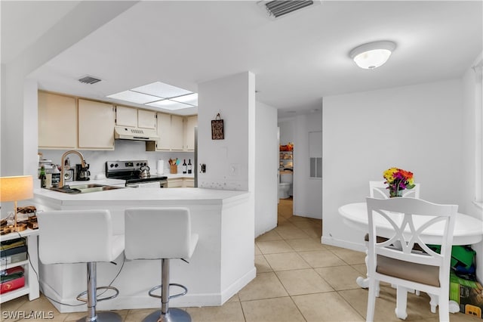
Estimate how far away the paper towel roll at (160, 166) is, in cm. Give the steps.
Edges: (160, 159), (160, 174)
True size ~ 31.6 cm
Size in pixels = 174 - 159 = 15 px
Focal length ~ 240 px
Depth = focal length * true size / size in pixels = 240 * 31.6 / 15 = 505.6 cm
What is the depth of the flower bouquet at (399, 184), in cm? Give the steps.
Edges: (384, 182), (414, 182)
True size ~ 27.7 cm
Size in pixels = 414 - 384 = 30 px
Depth = focal length * true size / size in pixels = 240 * 27.7 / 30 = 221.6 cm
